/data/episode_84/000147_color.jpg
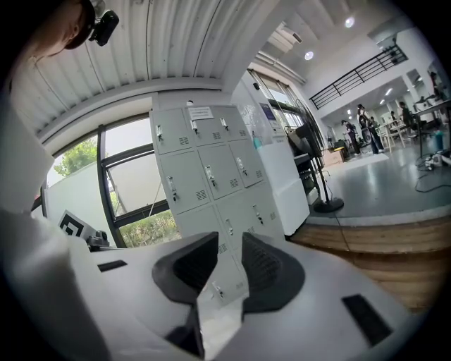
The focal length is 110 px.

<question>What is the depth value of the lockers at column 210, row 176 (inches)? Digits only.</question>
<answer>32.3</answer>
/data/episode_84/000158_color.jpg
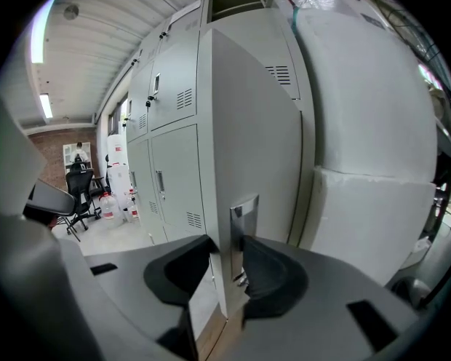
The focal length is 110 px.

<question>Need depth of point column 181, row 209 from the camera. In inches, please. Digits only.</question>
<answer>16.9</answer>
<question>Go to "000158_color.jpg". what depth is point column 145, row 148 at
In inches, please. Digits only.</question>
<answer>17.7</answer>
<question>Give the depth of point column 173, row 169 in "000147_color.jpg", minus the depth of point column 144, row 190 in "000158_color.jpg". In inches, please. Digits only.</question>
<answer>7.4</answer>
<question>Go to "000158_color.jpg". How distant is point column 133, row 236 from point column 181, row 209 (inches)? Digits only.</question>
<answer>55.4</answer>
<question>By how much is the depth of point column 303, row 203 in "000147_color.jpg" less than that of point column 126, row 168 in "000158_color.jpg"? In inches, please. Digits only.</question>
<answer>10.2</answer>
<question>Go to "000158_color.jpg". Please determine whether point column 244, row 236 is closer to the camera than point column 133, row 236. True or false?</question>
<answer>true</answer>
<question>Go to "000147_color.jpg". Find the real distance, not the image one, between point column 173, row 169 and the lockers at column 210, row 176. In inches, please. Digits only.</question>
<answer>11.2</answer>
